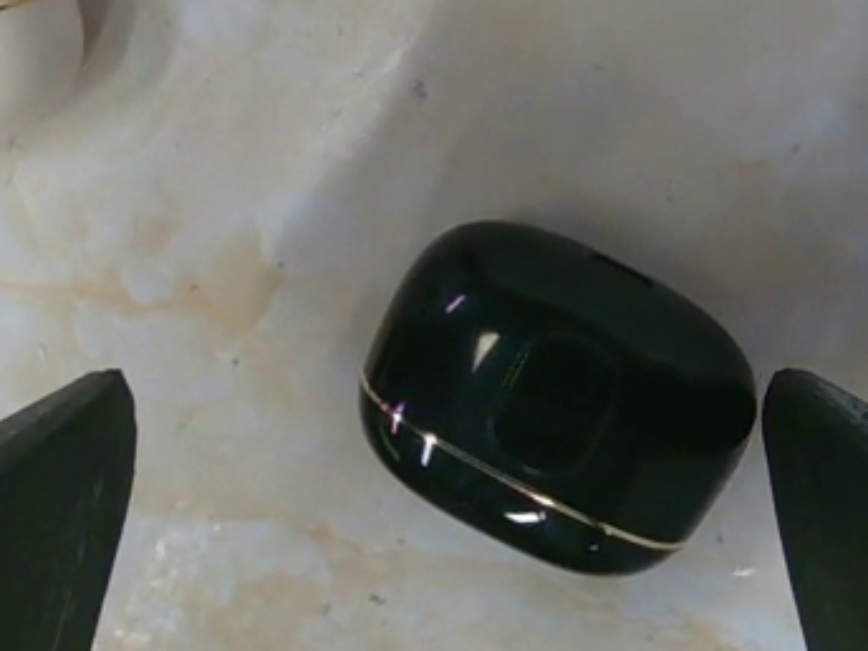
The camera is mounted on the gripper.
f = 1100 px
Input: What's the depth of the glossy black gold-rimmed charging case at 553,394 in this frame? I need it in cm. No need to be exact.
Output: 14 cm.
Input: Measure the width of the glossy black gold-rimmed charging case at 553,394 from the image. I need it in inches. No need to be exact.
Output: 2 in.
